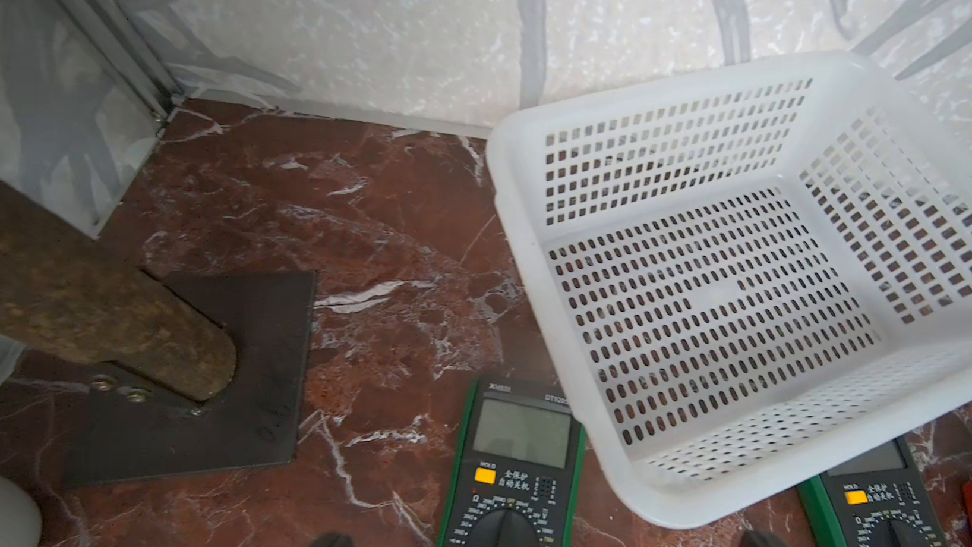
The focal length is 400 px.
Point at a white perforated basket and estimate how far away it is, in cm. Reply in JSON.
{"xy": [791, 279], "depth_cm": 36.5}
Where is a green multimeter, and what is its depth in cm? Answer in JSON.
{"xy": [509, 512], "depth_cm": 24.8}
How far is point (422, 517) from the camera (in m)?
0.273
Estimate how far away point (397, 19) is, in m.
0.358
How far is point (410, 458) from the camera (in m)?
0.287
